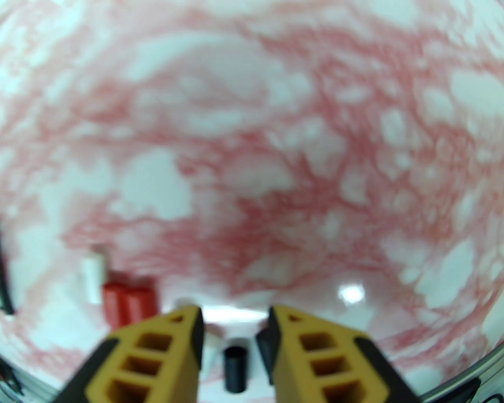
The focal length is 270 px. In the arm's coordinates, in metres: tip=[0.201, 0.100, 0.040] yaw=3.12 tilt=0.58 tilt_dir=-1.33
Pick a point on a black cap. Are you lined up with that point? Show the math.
Black cap: at (235, 354)
Going straight down, the gripper lands at: (255, 288)
Gap right in the image ≈ -0.010 m
Gap up in the image ≈ -0.040 m
Image right, in the arm's axes = (cos(yaw), sin(yaw)) = (cos(3.12), sin(3.12)) = (-1.000, 0.022)
Image up, in the arm's axes = (-sin(yaw), cos(yaw)) = (-0.022, -1.000)
Move = gap right × image right + gap up × image up = -0.010 × (-1.000, 0.022) + (-0.040) × (-0.022, -1.000) = (0.011, 0.040) m
New position = tip + move = (0.201, 0.100) + (0.011, 0.040) = (0.212, 0.140) m
Distance to move = √(0.011² + 0.040²) = 0.041 m
Lined up (within 0.02 m)? 0.041 ≥ 0.02, so no
